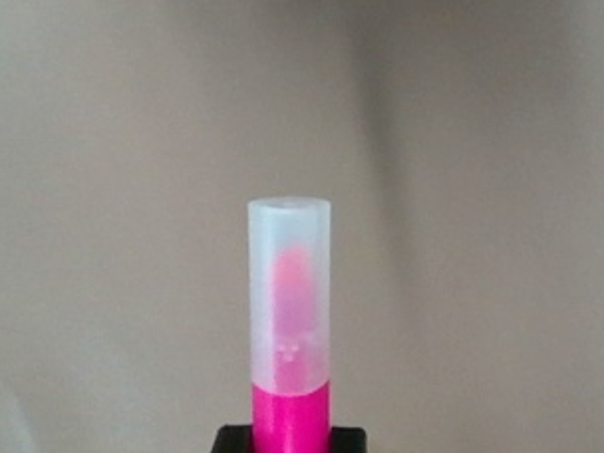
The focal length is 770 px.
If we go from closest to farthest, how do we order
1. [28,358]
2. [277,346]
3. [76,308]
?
[277,346] → [76,308] → [28,358]

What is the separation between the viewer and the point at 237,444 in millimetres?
156

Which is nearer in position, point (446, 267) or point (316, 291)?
point (316, 291)

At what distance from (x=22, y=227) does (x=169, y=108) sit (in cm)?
16.8

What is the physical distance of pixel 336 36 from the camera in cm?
37.5

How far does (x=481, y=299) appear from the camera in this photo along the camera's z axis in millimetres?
417

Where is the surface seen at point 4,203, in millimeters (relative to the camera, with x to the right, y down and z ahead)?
(-202, -16, 534)

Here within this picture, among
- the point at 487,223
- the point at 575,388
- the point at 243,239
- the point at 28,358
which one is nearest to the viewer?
the point at 487,223

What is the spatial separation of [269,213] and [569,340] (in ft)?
1.01

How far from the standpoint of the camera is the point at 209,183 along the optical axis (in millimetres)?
453

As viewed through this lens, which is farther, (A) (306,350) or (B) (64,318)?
(B) (64,318)

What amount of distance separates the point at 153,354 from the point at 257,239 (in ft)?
1.38

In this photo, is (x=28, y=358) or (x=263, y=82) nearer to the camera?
(x=263, y=82)

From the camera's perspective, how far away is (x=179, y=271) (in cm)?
49.9

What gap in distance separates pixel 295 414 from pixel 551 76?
248 millimetres

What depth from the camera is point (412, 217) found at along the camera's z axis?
409 millimetres

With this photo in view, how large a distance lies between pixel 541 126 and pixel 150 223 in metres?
0.25

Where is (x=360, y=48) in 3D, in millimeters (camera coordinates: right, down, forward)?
(29, -88, 373)

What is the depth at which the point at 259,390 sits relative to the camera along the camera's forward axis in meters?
0.15

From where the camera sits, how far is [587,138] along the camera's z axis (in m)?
0.35

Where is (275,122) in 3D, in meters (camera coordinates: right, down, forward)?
(-0.014, -0.057, 0.415)

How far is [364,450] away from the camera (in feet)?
0.51

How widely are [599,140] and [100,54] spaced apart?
0.900 ft
